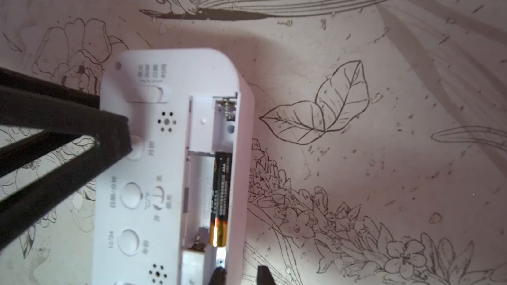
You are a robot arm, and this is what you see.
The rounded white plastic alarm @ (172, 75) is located 0.094 m from the end effector's fingertips.
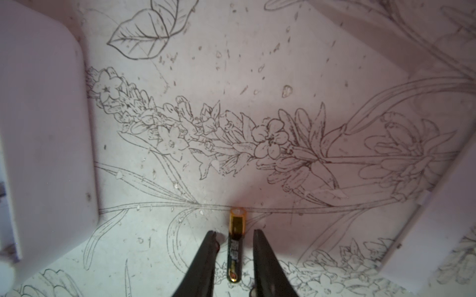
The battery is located 0.009 m from the end effector's fingertips.
